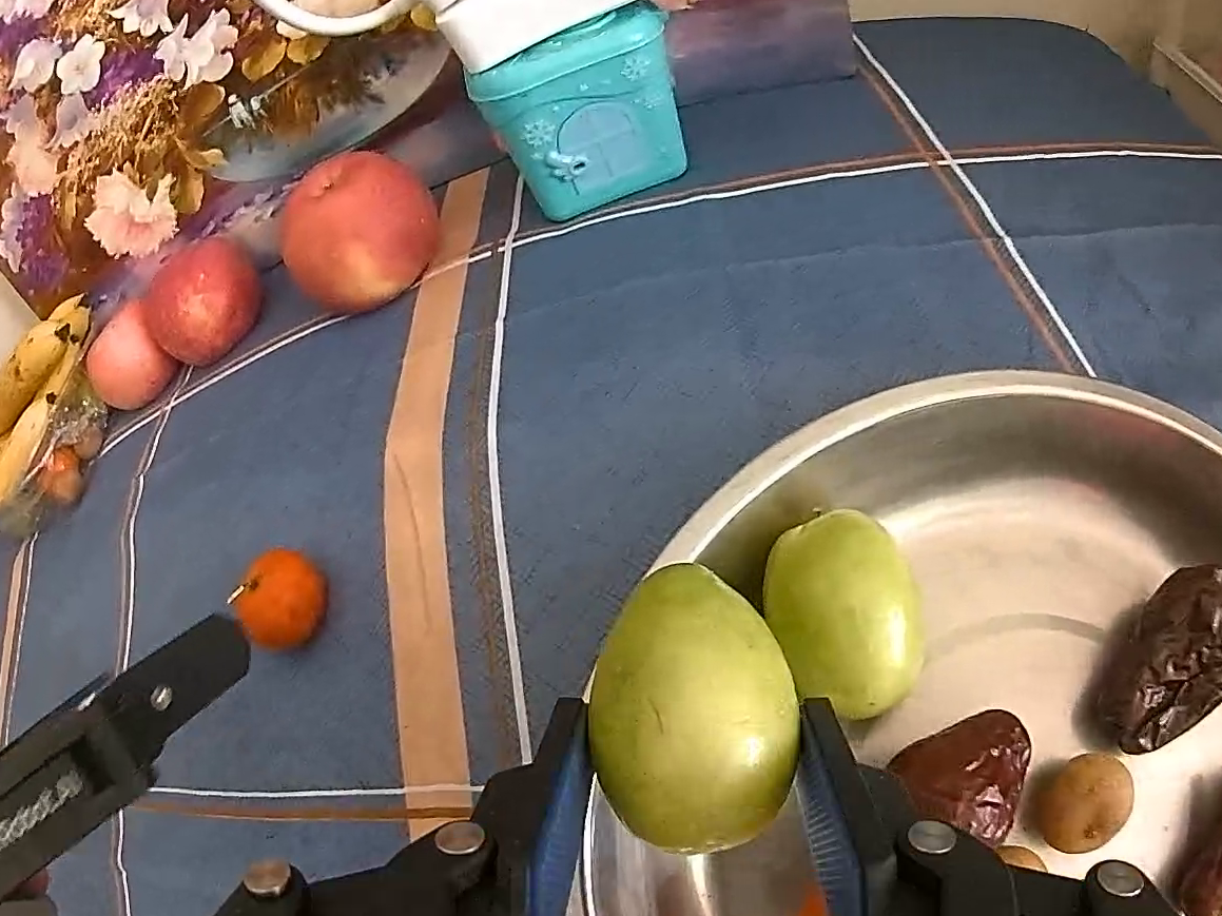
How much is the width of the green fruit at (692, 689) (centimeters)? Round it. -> 4 cm
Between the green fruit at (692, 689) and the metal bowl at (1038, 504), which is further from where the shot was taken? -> The metal bowl
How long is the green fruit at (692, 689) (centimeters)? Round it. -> 5 cm
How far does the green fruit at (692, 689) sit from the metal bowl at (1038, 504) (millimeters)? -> 128 mm
